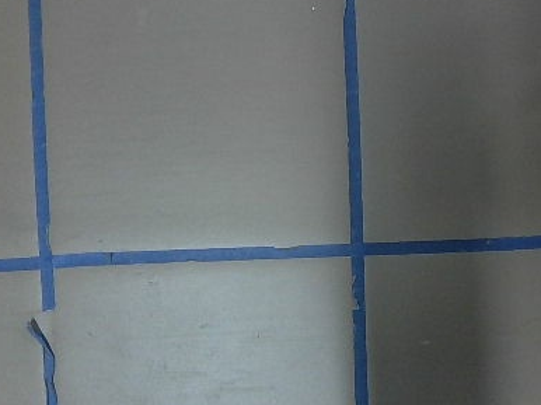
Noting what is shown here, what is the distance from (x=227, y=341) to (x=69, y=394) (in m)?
0.130

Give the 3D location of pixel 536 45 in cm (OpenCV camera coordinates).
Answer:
(20.3, -12.1, 48.3)

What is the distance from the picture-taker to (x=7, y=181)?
519 mm

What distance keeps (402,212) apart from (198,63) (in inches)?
7.66

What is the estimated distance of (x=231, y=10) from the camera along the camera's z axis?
501mm

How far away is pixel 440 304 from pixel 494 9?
23.1cm

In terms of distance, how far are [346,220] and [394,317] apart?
0.084 metres

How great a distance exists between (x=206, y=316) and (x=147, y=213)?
91 millimetres

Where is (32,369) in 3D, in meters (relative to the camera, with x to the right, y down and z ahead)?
(-0.184, 0.129, 0.523)

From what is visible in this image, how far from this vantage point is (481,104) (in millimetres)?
488

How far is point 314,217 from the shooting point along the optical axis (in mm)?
501

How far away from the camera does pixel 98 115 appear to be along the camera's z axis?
51.2 cm

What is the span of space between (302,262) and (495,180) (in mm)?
162

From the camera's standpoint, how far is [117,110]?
1.675ft

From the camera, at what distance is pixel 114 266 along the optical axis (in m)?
0.515

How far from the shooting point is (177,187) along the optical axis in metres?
0.509

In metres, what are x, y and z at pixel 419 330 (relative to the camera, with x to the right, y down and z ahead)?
(0.116, 0.099, 0.497)

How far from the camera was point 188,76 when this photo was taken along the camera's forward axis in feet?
1.658
